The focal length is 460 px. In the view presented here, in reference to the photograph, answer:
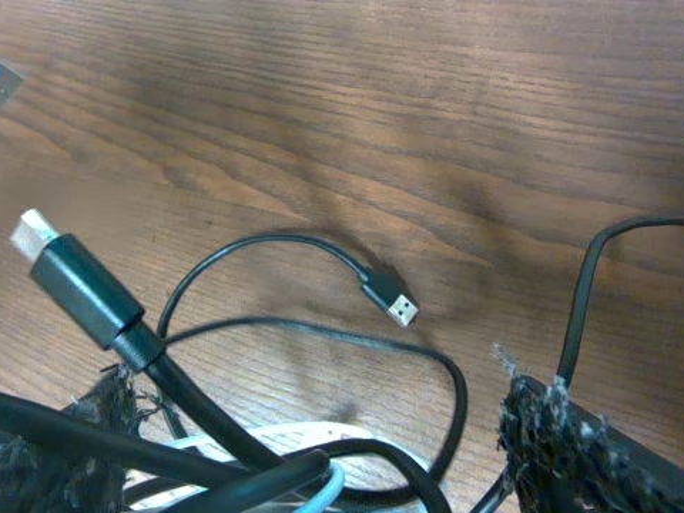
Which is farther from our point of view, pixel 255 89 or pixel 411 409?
pixel 255 89

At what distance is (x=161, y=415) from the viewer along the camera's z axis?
25.3 centimetres

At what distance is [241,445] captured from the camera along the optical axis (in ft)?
0.297

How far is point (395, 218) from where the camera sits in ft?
0.846

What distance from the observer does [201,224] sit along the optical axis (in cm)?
28.1

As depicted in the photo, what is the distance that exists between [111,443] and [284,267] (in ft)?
0.624

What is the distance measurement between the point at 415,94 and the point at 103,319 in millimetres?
241

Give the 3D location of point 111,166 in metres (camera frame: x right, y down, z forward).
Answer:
(-0.159, -0.063, 0.308)

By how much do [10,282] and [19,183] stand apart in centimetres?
7.6

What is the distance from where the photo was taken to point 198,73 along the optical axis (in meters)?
0.315

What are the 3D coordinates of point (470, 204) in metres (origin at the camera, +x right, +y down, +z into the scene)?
(0.068, -0.028, 0.252)

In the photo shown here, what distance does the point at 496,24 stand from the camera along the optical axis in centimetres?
28.0

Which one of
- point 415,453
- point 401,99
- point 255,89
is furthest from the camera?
point 255,89

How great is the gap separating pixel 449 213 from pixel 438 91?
77 mm

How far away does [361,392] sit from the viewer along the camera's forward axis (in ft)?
0.773

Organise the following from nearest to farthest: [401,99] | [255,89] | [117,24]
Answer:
[401,99], [255,89], [117,24]

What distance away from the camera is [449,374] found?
0.230 meters

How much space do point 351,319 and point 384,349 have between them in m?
0.023

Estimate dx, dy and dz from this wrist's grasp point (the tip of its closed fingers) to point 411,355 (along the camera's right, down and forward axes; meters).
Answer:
(0.041, 0.016, 0.141)

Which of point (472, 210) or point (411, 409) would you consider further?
point (472, 210)

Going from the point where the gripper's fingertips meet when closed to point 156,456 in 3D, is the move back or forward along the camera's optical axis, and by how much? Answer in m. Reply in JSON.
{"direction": "back", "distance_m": 0.017}

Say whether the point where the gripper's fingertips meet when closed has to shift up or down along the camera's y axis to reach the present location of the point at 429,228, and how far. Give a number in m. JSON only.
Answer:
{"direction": "up", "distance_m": 0.049}

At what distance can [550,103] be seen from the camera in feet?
0.850

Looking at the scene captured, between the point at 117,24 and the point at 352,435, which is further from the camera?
the point at 117,24

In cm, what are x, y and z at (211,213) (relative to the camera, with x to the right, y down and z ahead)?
(-8.1, -2.7, 28.2)

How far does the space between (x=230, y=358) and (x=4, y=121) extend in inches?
10.74

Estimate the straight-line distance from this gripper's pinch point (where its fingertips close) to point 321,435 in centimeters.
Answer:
15.0
